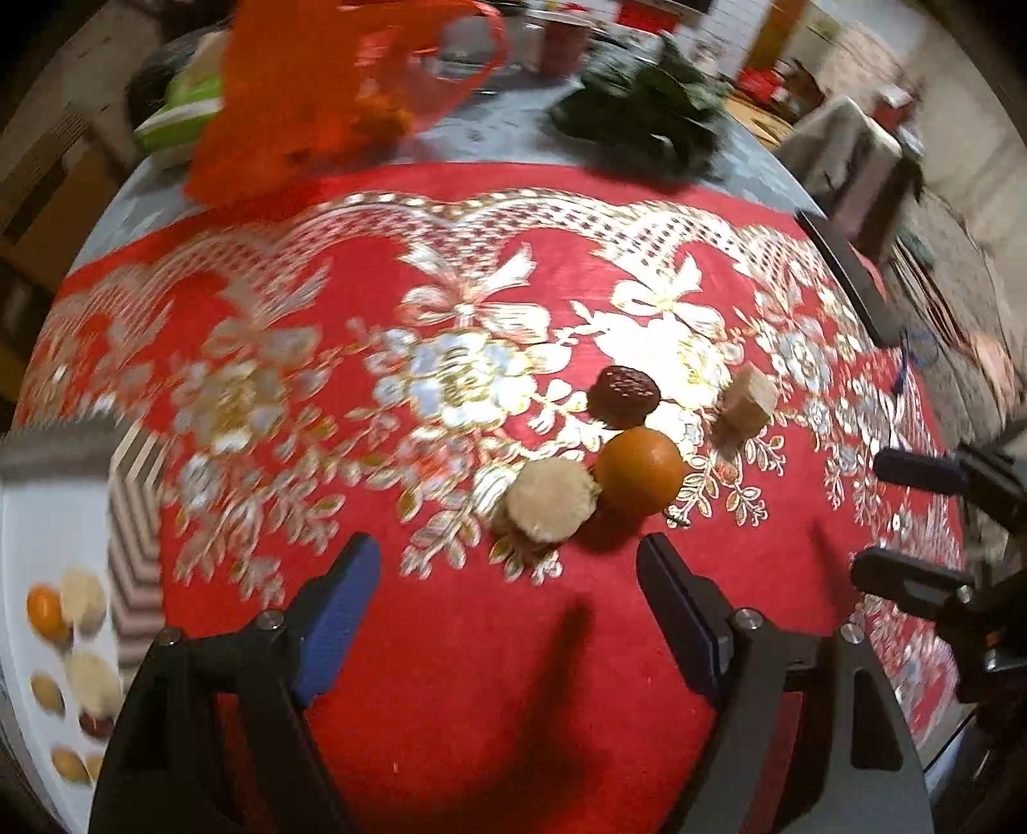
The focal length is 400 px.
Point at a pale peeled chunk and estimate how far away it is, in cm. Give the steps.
Location: (551, 499)
Edge pixels: (520, 530), (582, 463)
Size in the image = √((582 - 520)² + (530 - 463)²) = 91 px
Actual size ≈ 3.2 cm
Distance from the camera = focal length × actual size / size in the image = 400 × 3.2 / 91 = 14.1 cm
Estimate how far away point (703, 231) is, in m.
0.231
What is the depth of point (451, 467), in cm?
15.1
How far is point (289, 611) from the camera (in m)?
0.075
